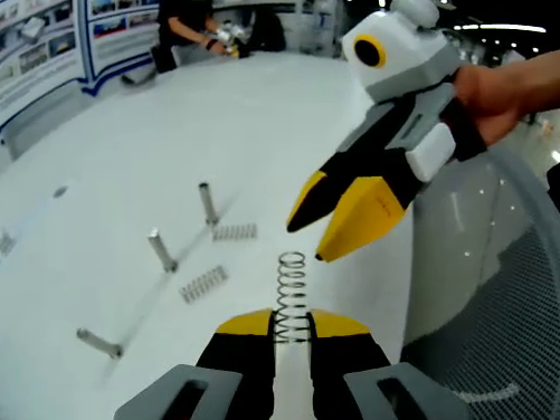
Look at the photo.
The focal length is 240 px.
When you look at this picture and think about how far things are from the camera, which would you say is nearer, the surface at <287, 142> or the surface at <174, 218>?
the surface at <174, 218>
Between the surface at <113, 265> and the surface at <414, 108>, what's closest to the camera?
the surface at <414, 108>
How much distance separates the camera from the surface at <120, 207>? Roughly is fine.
about 298 millimeters
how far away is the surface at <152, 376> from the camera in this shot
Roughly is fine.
about 150 millimeters
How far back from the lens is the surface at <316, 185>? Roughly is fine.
about 146 millimeters
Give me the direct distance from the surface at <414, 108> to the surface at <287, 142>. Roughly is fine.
about 322 millimeters
